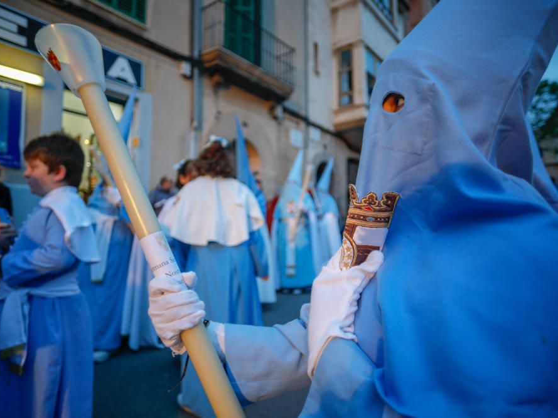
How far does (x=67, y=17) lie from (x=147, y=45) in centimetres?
141

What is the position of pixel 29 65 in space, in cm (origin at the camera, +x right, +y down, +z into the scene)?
(-346, -200, 481)

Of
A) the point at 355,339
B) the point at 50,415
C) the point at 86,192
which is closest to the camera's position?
the point at 355,339

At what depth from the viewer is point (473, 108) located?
892 mm

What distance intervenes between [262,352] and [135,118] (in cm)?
644

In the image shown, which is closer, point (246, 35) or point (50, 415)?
point (50, 415)

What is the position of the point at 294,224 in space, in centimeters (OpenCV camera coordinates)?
(32, 31, 725)

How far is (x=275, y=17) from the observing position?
10094mm

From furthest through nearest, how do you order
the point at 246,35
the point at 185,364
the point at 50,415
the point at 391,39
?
the point at 391,39, the point at 246,35, the point at 50,415, the point at 185,364

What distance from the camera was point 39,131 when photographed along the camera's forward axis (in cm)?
500

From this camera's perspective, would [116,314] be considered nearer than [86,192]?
Yes

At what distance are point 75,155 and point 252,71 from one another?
287 inches

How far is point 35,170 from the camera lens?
1.95m

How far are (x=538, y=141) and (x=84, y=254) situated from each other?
1614cm

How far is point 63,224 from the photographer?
184 centimetres

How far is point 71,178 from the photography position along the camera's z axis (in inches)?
81.9

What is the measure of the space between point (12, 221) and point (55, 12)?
4.84 m

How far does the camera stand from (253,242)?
3.41 meters

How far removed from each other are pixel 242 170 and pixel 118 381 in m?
2.52

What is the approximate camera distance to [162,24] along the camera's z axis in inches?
274

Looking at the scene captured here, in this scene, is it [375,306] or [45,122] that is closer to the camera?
[375,306]

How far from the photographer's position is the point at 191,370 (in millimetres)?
2398

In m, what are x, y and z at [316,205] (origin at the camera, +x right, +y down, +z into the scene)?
(0.88, -0.07, 8.33)
